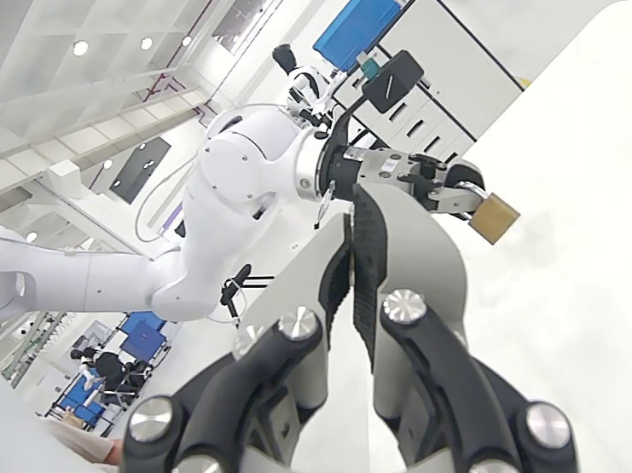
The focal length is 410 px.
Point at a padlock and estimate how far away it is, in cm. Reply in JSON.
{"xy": [495, 219], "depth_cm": 37.8}
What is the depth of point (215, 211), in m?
0.451
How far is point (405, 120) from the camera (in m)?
2.101
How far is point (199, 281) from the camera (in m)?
0.498
